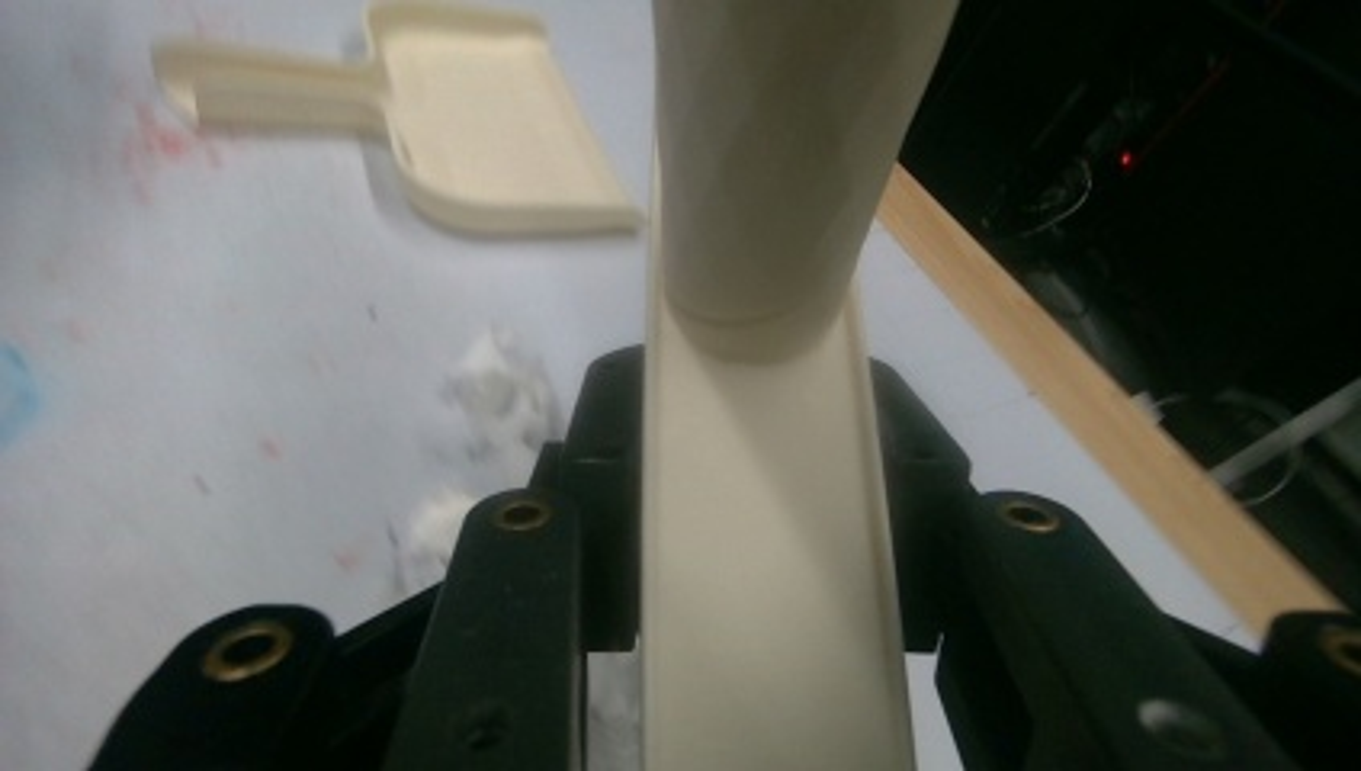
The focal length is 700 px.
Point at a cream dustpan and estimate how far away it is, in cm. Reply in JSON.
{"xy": [457, 88], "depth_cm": 35.3}
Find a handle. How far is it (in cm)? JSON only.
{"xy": [229, 85], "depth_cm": 30.1}
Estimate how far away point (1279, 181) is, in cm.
132.7
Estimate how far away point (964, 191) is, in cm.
154.8
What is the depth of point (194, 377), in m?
0.212
